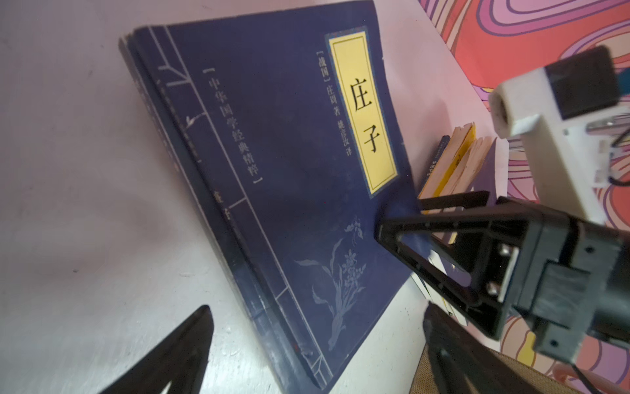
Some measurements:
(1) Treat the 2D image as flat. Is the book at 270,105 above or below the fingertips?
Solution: Above
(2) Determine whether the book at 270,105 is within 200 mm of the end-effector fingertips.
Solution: Yep
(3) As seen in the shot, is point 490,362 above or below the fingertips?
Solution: Below
